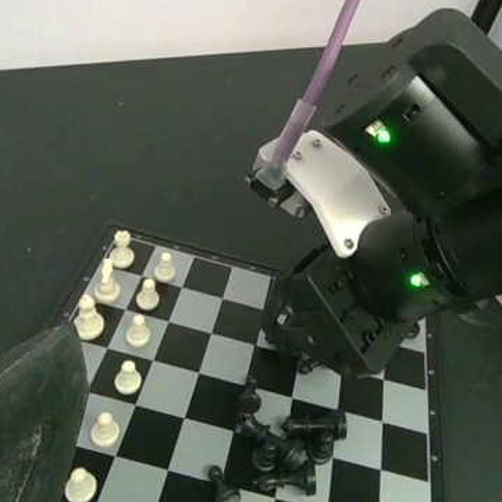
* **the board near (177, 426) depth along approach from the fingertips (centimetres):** 16
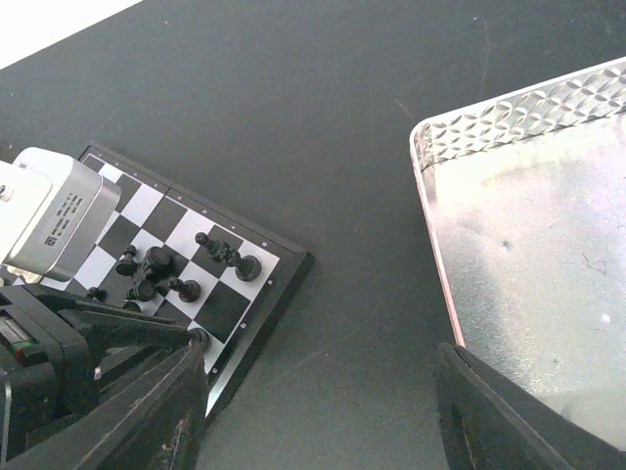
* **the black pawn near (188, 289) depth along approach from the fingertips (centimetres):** 14
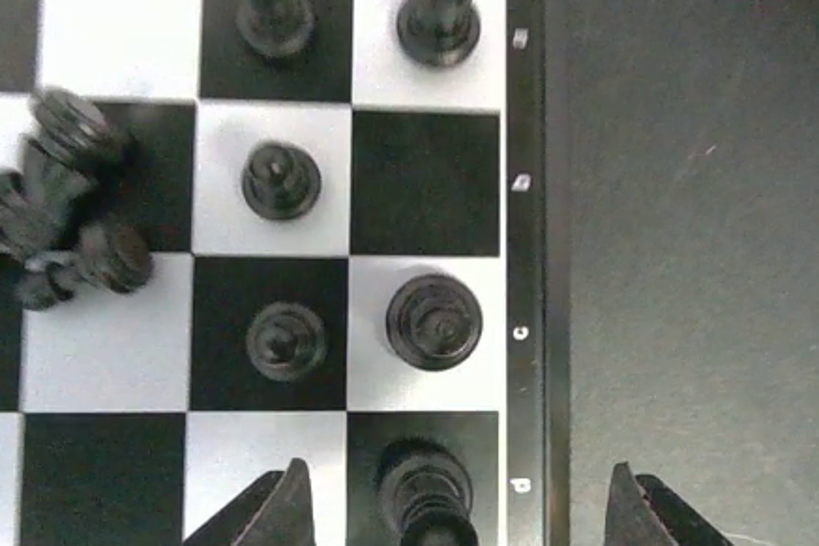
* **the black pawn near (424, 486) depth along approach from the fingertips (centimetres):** 4
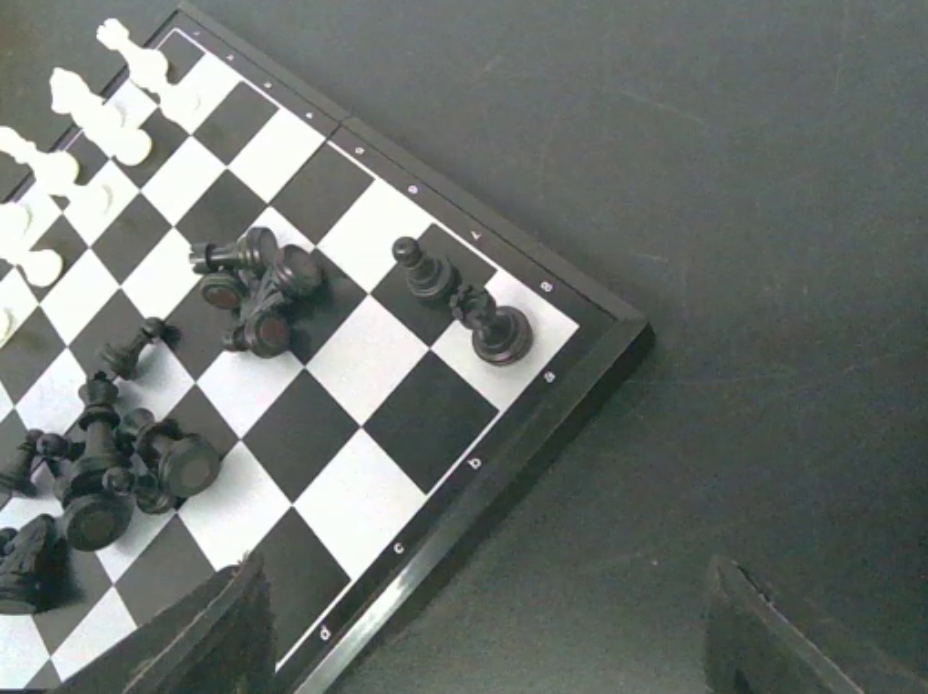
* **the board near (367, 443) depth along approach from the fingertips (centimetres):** 11
